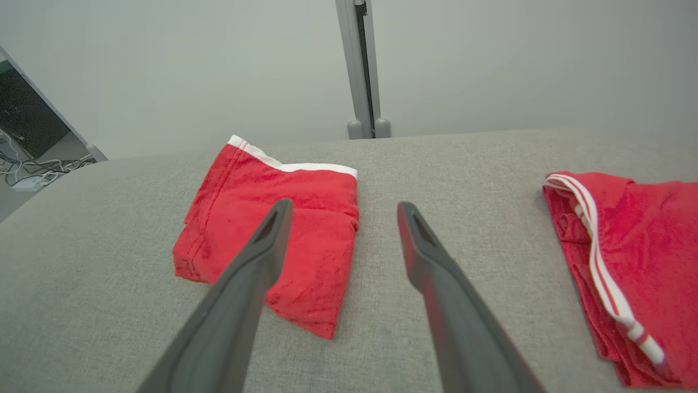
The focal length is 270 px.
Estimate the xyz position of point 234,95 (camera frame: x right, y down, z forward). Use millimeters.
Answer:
(-287, -248, 677)

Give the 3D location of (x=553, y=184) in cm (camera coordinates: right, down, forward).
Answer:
(18.3, -0.7, 23.2)

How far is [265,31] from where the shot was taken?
0.56 m

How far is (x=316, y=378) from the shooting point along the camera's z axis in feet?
0.58

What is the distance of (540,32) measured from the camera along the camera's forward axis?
1.566ft

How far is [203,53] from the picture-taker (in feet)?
2.02

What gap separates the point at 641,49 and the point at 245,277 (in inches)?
29.61

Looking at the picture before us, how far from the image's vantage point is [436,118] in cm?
63.3

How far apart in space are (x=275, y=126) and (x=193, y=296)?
21.87 inches

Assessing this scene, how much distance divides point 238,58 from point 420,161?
1.698 ft

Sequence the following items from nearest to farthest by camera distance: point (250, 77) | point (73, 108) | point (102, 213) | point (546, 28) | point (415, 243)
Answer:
point (415, 243)
point (102, 213)
point (546, 28)
point (250, 77)
point (73, 108)

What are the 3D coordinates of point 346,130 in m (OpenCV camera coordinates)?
(-0.004, -0.162, 0.694)

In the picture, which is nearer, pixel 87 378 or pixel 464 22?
pixel 87 378

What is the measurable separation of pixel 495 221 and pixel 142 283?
349 mm

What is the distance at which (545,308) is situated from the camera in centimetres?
18.5

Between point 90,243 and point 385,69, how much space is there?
58.0 cm

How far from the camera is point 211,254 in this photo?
203mm

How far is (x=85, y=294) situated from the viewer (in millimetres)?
264

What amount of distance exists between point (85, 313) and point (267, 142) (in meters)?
0.57

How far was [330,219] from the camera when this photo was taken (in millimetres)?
228

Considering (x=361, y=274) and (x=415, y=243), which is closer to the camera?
(x=415, y=243)

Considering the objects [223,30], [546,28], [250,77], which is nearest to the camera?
[546,28]
